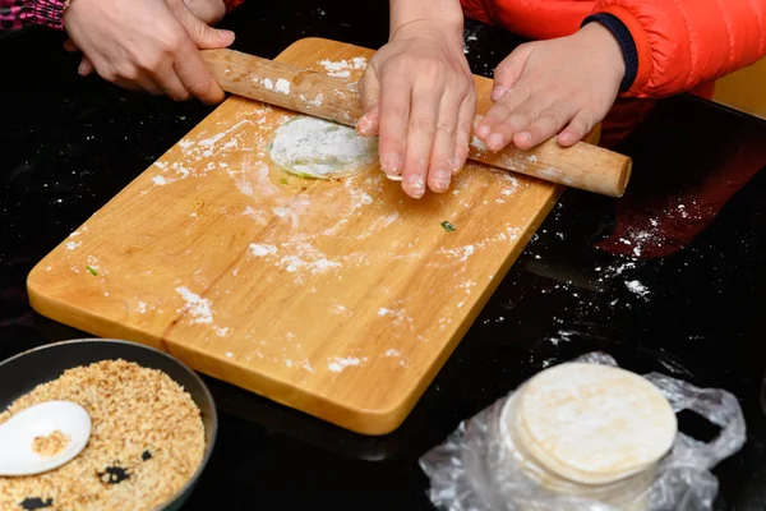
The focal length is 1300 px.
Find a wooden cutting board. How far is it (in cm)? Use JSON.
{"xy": [292, 265], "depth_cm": 93.5}
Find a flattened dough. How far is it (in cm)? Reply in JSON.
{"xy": [594, 422], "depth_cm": 79.2}
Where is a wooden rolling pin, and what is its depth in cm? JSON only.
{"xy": [347, 111], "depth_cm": 104.5}
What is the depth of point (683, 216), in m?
1.000
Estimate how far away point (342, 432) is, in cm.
85.0
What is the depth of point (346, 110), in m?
1.045
